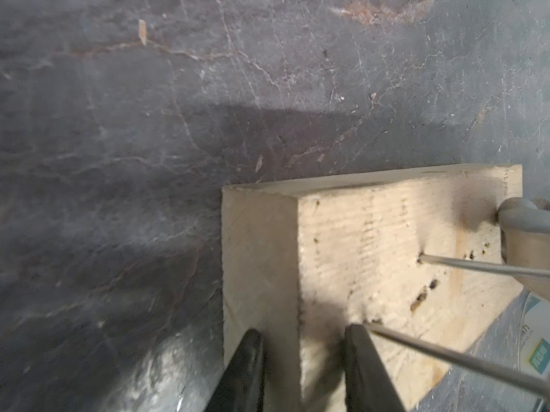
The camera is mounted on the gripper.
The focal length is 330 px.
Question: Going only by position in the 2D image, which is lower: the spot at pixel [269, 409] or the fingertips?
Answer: the spot at pixel [269, 409]

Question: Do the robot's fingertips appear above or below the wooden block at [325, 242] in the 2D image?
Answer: below

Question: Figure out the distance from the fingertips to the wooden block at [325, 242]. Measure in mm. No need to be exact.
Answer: 31 millimeters

